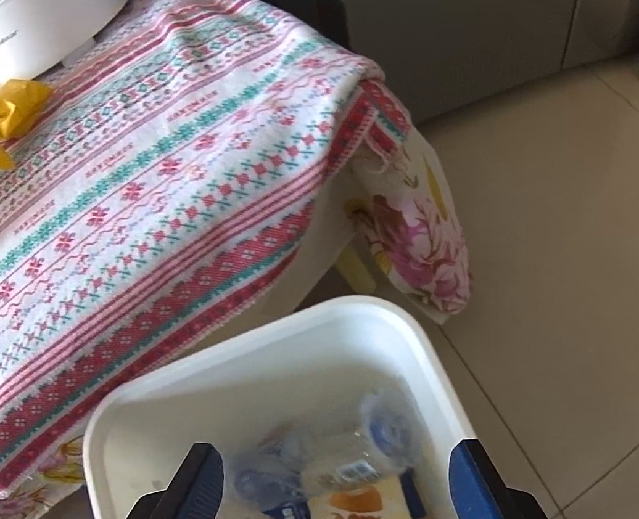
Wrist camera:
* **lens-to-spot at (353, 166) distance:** 32.9 centimeters
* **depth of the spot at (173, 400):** 27.8 centimeters
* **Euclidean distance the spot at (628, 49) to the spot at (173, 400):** 102.9 centimeters
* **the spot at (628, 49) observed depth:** 73.9 centimeters
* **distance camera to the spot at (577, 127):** 68.1 centimeters
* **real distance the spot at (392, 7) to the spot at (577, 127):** 41.7 centimeters
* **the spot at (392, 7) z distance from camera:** 46.9 centimeters
